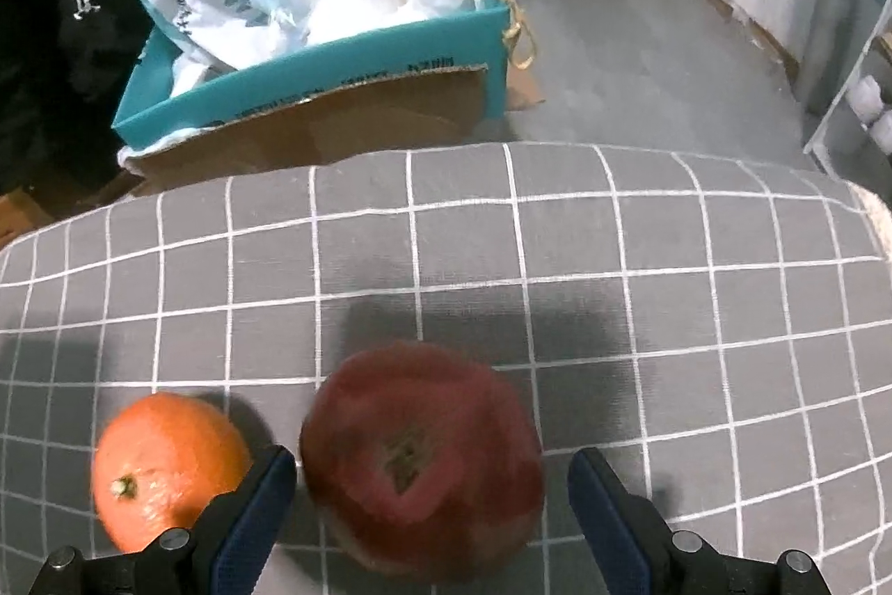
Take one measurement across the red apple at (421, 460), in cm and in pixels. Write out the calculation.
Actual size: about 5.8 cm
Opposite edges: (307, 490), (536, 431)
Size in the image = sqrt((536 - 307)^2 + (490 - 431)^2) = 236 px
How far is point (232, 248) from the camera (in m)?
0.169
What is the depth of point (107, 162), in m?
0.552
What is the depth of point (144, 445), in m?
0.106
